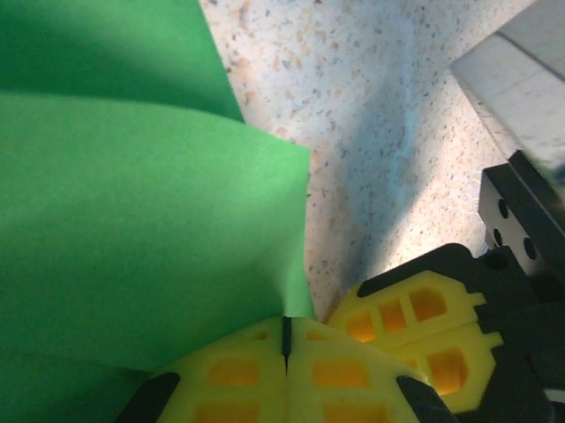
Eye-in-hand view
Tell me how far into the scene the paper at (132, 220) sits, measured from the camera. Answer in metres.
0.054
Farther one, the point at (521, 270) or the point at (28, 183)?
point at (521, 270)
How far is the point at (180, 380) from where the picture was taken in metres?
0.061
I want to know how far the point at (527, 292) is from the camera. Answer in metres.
0.092
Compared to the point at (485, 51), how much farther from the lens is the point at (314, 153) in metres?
0.033
